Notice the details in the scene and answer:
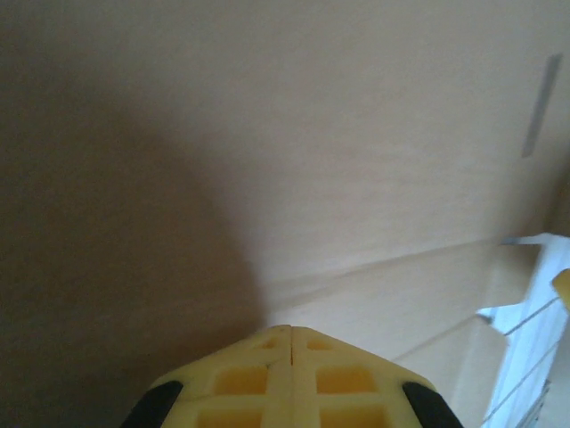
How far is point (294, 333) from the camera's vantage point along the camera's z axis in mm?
85

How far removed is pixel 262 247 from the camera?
0.092 meters

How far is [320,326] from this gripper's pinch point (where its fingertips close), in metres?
0.027

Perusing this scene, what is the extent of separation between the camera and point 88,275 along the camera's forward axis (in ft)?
0.216

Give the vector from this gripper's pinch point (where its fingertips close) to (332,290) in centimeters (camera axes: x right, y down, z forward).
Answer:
(1.5, -1.0, 2.4)

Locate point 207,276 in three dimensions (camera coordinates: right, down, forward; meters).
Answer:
(-0.018, 0.014, 0.084)

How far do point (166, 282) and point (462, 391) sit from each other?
0.270 meters

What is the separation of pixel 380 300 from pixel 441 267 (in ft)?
0.161

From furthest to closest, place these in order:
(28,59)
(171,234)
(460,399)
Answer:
(460,399)
(171,234)
(28,59)

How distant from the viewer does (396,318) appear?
155 mm

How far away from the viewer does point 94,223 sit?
64mm

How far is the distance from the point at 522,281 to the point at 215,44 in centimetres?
31.0

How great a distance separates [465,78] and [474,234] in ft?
0.286

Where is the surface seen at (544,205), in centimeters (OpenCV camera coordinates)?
(19.9, -0.8, 26.6)

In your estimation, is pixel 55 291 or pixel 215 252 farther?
pixel 215 252

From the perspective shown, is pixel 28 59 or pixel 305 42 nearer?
pixel 28 59

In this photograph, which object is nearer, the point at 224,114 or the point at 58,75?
the point at 58,75

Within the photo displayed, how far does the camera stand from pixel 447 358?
0.707 feet

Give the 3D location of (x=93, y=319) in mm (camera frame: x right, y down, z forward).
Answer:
(-37, 20, 68)

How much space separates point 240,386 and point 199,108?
58 mm

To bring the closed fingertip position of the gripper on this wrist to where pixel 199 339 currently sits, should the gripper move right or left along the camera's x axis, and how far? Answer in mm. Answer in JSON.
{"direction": "left", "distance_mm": 22}

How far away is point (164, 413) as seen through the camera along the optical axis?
0.184 feet

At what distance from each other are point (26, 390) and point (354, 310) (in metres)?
0.098

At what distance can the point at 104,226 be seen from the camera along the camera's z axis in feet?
0.214

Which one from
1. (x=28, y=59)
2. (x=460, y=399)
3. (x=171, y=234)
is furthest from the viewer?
(x=460, y=399)

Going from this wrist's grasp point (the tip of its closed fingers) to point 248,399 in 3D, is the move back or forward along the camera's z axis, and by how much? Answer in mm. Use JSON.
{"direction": "back", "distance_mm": 34}

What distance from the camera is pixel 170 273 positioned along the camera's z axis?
0.077 m
